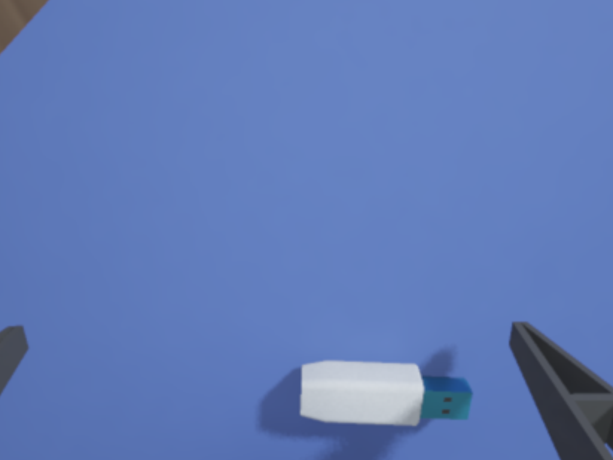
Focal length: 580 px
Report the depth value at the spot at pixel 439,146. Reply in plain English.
12.2 centimeters from the camera.

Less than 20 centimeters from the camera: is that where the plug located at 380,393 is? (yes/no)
Yes.

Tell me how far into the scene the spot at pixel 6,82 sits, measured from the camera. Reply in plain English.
Looks like 11.7 centimeters.

